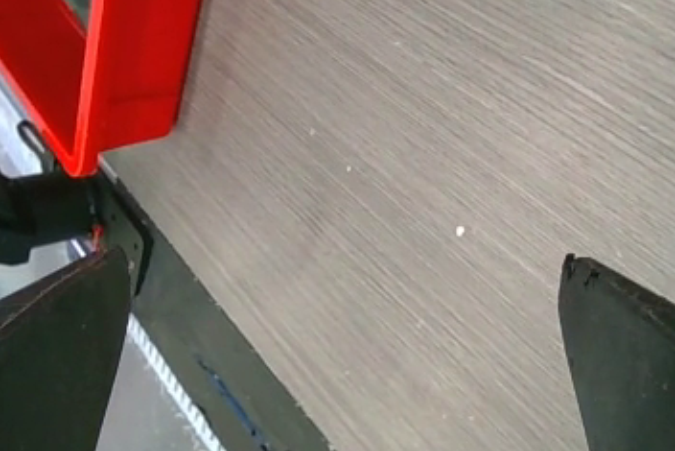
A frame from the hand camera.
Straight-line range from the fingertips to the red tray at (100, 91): 13.9 in.
